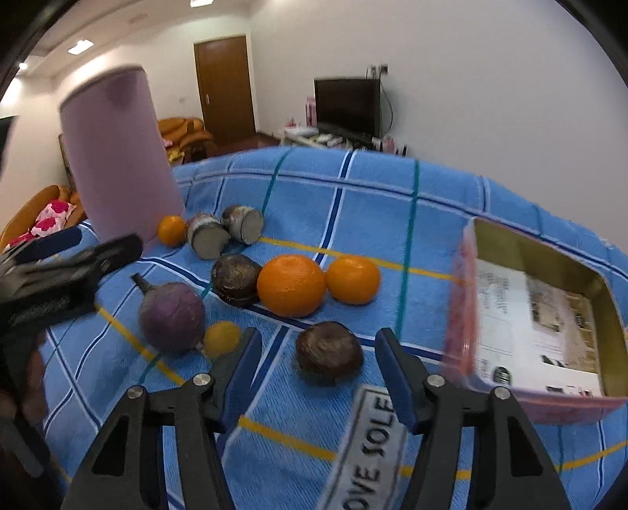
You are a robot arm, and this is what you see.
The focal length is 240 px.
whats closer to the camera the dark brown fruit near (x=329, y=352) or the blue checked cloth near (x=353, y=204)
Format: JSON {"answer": "dark brown fruit"}
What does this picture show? It shows a robotic-style gripper over a cloth-covered surface with several fruit-like items and containers in an indoor room.
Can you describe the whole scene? A black gripper reaches over a surface covered with a blue checked cloth, where orange, purple, yellow and dark brown fruit-like items are grouped together. A lilac cylindrical container stands on the left, and an open container with printed paper visible inside is on the right. Behind them is a room with white walls, a brown door, brown seating and a dark screen.
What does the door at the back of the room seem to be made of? It seems to be made of wood.
